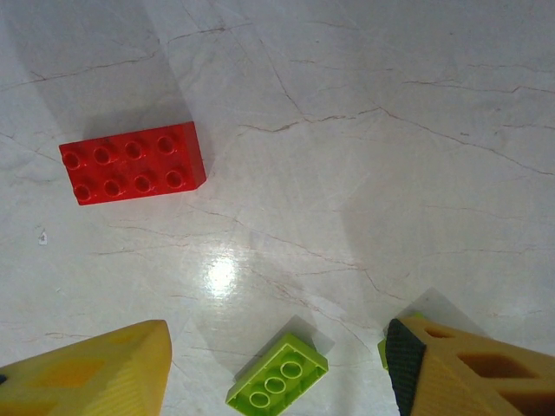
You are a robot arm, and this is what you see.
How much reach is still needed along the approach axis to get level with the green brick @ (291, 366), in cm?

The green brick @ (291, 366): 7.5 centimetres.

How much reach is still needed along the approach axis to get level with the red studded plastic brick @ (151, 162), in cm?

The red studded plastic brick @ (151, 162): 8.6 centimetres.

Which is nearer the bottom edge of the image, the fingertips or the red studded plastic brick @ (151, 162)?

The fingertips are nearer the bottom of the image than the red studded plastic brick @ (151, 162).

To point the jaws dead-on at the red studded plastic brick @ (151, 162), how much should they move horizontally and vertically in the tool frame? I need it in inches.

Move the gripper 2.4 inches to the left and 0.8 inches up.

